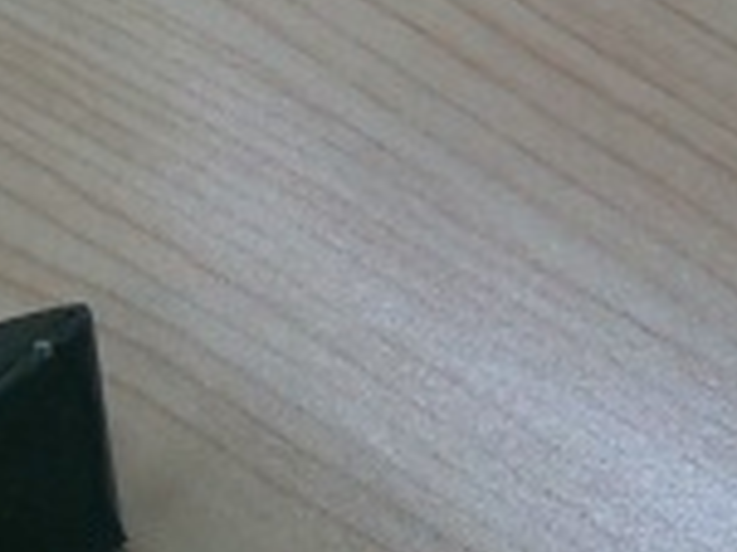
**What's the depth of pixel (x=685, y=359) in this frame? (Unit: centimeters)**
10.1 cm.

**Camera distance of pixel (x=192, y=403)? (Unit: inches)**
4.2 in.

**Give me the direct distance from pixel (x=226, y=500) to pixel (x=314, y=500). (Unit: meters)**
0.008 m.

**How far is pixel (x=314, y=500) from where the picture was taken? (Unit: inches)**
3.9 in.

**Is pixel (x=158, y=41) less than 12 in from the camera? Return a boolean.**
True

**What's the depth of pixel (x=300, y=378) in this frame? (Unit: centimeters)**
10.6 cm.

